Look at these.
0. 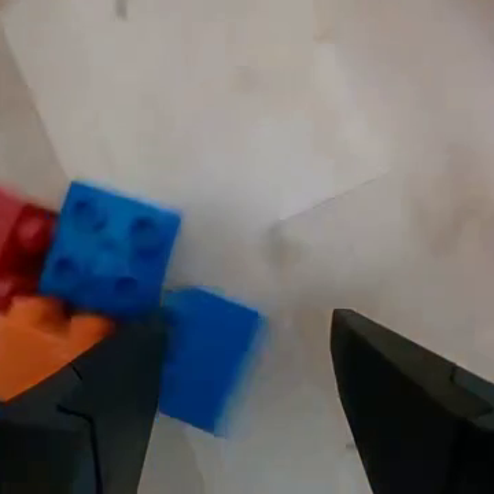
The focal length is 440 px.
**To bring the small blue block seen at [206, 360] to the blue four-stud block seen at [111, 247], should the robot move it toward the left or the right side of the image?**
left

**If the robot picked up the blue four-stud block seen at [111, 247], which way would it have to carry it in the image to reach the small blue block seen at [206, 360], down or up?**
down

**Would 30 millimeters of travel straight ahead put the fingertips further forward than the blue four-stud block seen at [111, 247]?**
yes

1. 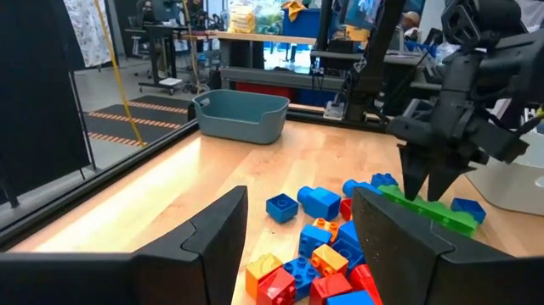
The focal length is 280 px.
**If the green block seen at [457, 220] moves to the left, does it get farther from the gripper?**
no

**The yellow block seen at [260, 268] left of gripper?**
yes

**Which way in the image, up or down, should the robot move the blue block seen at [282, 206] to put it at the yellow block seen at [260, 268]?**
down

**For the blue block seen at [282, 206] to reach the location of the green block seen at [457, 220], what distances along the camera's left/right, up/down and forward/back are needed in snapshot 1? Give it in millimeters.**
right: 222 millimeters, then down: 16 millimeters, then back: 11 millimeters

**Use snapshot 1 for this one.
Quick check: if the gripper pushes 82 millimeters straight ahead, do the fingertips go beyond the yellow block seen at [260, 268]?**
no

